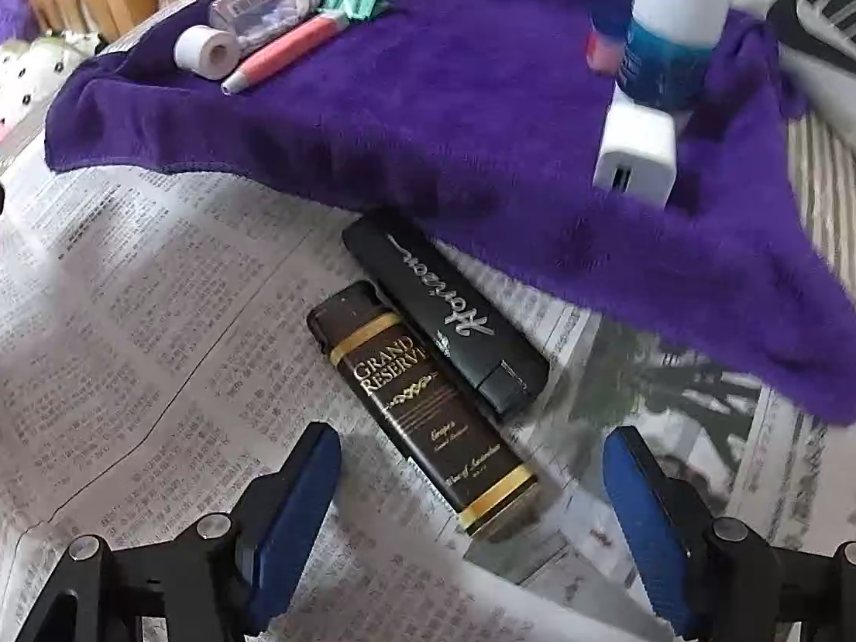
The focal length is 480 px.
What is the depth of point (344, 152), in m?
0.14
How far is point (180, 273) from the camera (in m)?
0.15
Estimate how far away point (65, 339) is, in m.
0.13
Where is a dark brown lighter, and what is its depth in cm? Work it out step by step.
Pixel: (395, 375)
Opposite edges: (390, 438), (453, 385)
Apparent span = √((453 − 390)² + (438 − 385)²) = 82 px
Actual span ≈ 2.1 cm
Depth = focal length × actual span ÷ apparent span = 480 × 2.1 ÷ 82 = 12.3 cm
